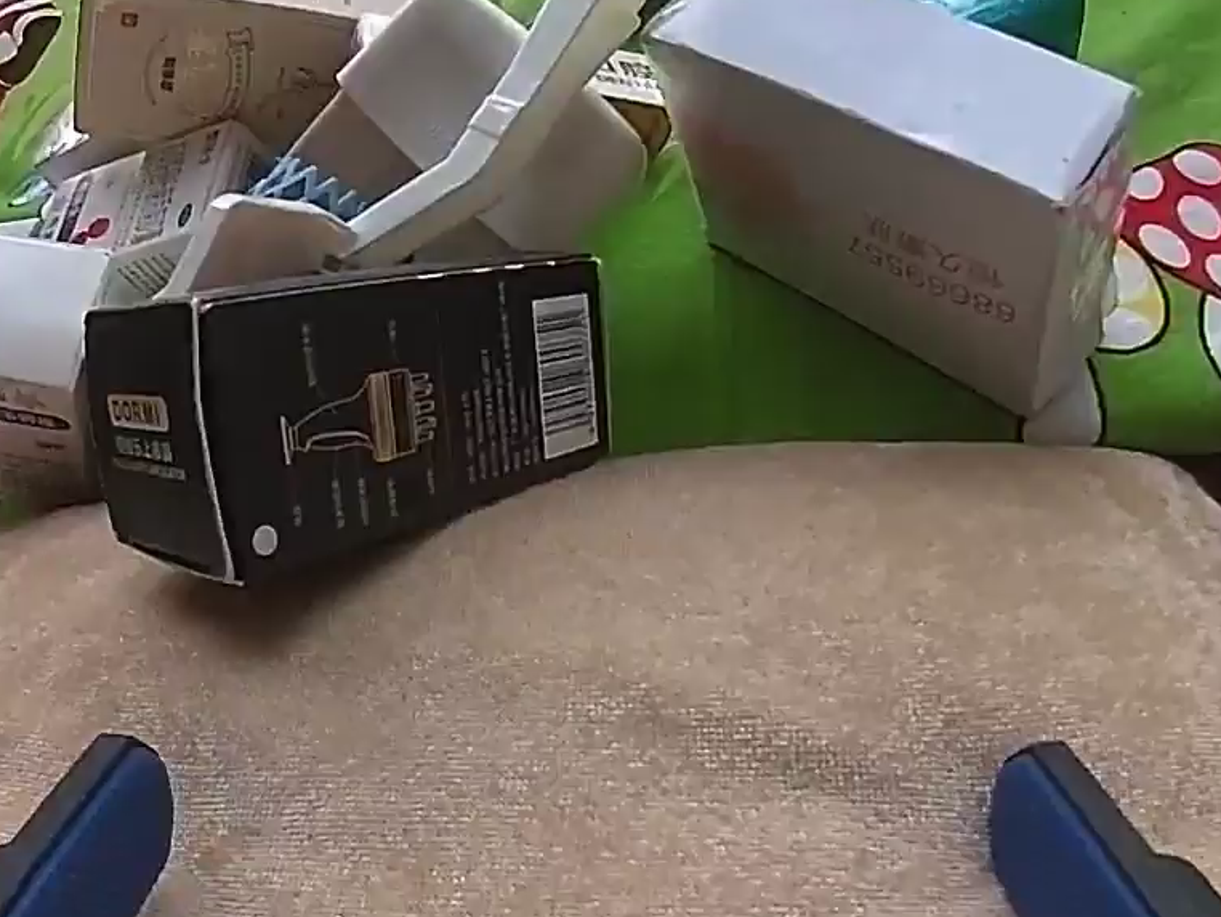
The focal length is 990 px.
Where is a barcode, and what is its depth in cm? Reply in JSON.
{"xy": [563, 323], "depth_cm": 17.3}
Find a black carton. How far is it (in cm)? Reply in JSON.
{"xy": [322, 416], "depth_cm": 13.6}
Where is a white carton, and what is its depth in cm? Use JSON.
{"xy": [918, 170], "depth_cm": 15.1}
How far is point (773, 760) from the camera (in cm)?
11.0
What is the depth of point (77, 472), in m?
0.215
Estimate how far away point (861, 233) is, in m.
0.176
